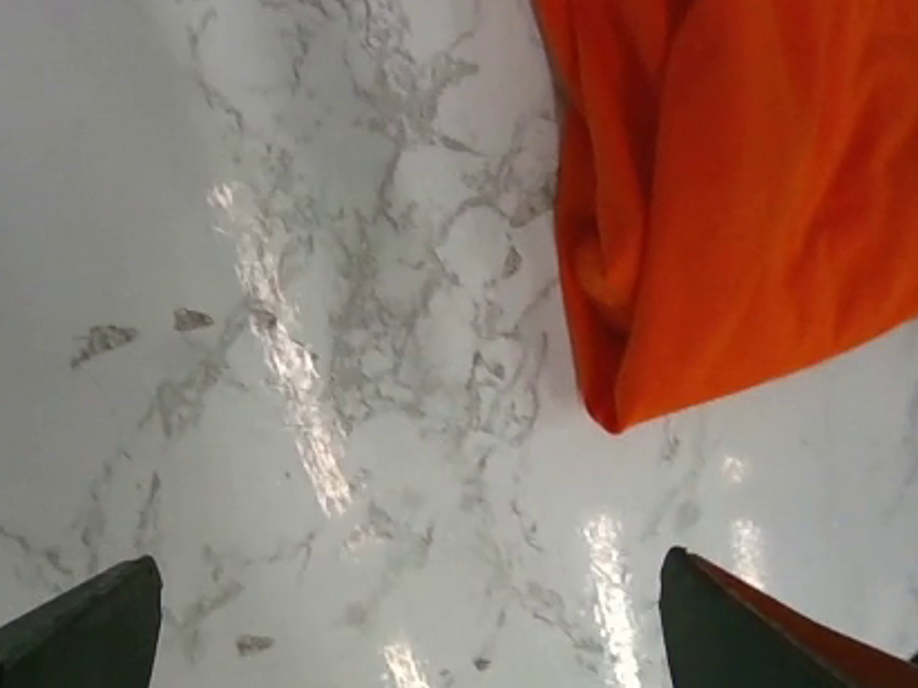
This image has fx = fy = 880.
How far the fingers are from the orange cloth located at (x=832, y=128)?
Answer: Distance from the claw tips to the orange cloth located at (x=832, y=128) is estimated at 19.2 cm.
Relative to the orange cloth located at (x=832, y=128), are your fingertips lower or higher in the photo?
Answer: The fingertips are lower in the photo.
